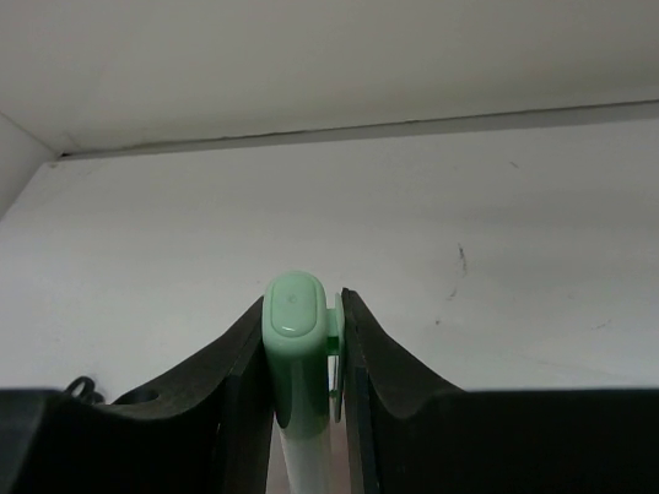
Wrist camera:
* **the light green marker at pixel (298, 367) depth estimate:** 10.9 cm
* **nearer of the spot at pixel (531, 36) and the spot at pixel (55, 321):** the spot at pixel (531, 36)
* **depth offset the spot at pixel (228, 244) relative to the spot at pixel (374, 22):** 10.8 cm
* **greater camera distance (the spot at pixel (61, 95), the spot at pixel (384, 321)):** the spot at pixel (61, 95)
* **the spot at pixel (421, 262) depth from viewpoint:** 35.8 cm
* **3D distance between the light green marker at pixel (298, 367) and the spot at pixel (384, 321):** 24.4 cm
